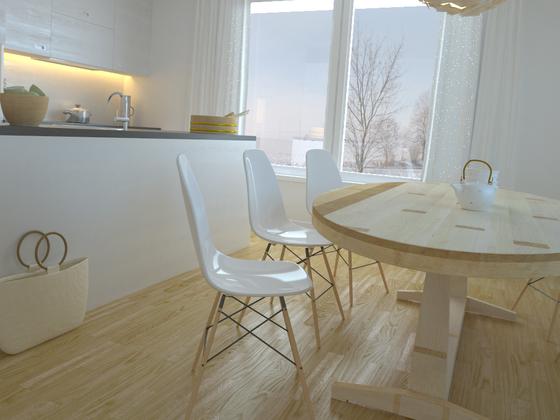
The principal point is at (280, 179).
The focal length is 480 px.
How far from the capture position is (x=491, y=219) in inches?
71.4

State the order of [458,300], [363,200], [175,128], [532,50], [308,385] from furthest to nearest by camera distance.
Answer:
[175,128] → [532,50] → [458,300] → [363,200] → [308,385]

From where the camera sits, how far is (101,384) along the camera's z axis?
6.05ft

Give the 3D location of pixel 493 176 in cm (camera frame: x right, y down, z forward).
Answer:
(98, -1, 223)

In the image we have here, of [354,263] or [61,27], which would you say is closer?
[354,263]

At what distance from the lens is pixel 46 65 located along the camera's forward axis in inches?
194

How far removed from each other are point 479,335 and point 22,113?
2516 millimetres

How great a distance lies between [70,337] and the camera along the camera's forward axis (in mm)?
2216

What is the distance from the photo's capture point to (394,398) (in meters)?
1.75

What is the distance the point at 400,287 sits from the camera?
3.30m

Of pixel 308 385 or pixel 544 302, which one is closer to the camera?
pixel 308 385

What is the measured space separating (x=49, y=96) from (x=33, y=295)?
3498 millimetres

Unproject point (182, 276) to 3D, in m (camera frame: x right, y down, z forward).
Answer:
(-0.64, 0.65, 3.21)

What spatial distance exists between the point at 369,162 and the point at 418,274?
150cm

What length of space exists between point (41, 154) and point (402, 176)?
3.41 meters

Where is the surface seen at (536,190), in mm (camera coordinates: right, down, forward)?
(2213, 96, 4171)

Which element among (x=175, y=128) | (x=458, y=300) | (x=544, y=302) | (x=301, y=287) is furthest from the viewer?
(x=175, y=128)

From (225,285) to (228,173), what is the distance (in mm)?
2101

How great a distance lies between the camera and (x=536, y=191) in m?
4.17

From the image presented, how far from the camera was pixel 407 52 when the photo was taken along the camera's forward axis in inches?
182

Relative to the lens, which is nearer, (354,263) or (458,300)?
(458,300)

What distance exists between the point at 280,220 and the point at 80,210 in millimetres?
1046

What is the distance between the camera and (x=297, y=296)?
2.97 metres
